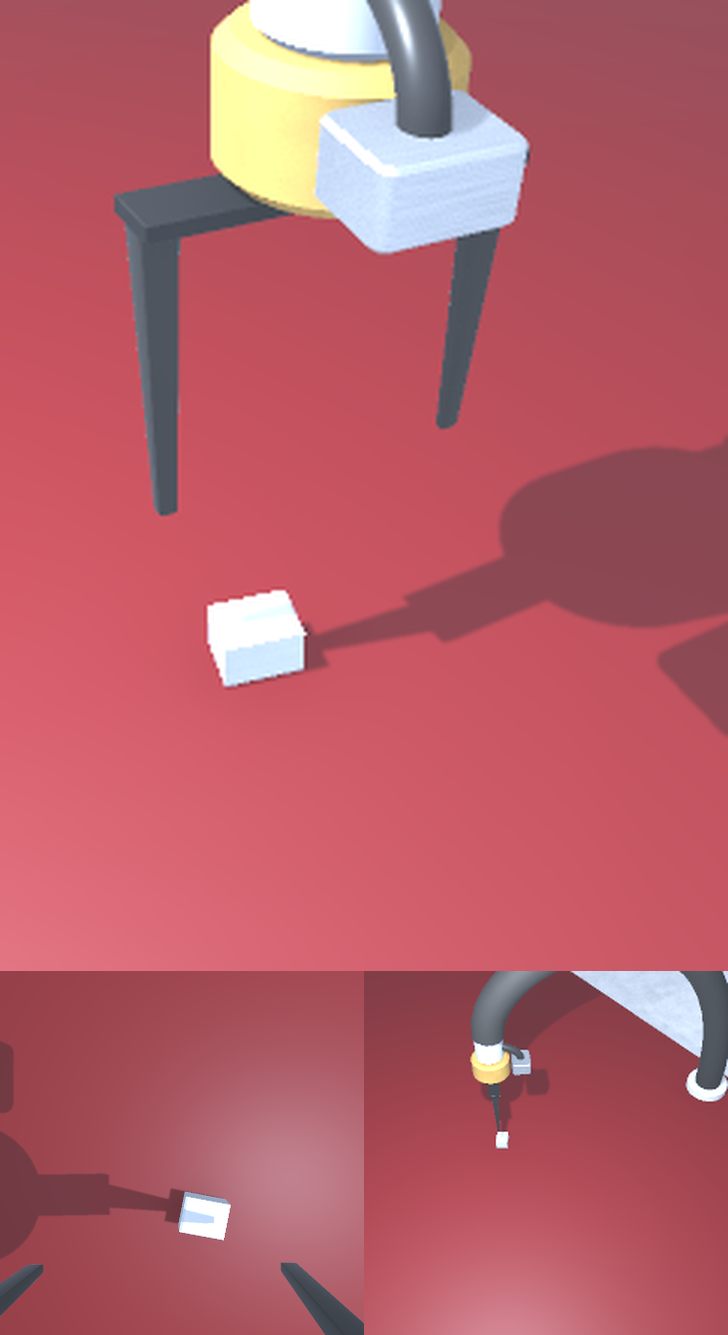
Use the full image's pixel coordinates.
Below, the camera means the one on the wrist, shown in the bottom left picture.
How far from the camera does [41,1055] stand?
19.3 cm

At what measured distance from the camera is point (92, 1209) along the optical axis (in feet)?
0.649

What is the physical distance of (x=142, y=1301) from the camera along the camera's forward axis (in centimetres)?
20.1

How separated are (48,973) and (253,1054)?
148 mm

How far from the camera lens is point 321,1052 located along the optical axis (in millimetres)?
198

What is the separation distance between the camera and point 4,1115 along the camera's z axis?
0.194m

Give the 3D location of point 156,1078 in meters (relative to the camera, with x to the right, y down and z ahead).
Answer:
(-0.018, -0.051, 0.195)

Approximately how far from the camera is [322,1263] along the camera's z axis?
203 millimetres

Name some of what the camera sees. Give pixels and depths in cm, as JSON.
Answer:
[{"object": "block", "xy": [204, 1215], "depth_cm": 17.8}]

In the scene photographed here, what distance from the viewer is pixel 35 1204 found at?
0.645 ft

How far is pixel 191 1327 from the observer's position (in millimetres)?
203

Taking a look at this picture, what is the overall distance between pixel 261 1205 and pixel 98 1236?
0.115 metres

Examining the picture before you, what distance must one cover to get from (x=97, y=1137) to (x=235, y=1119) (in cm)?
9.6

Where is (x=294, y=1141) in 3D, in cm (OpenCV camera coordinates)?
(7.8, -0.8, 20.0)

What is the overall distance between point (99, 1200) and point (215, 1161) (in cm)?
8.4
